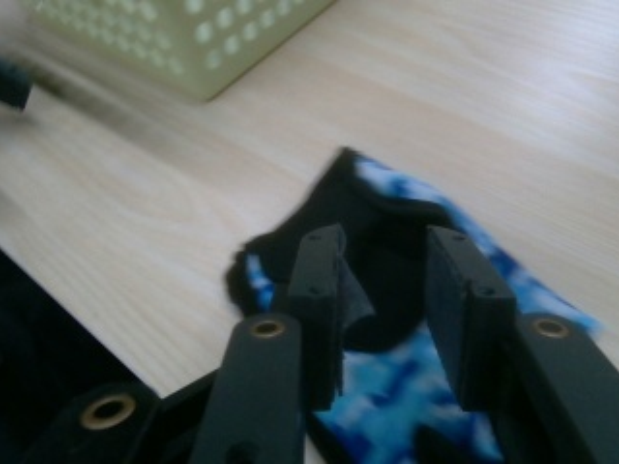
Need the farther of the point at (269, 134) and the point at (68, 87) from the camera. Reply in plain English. The point at (68, 87).
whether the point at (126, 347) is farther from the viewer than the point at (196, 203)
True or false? false
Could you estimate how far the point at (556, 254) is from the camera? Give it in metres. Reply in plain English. That's 0.169 m.
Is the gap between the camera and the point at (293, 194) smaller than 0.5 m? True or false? true
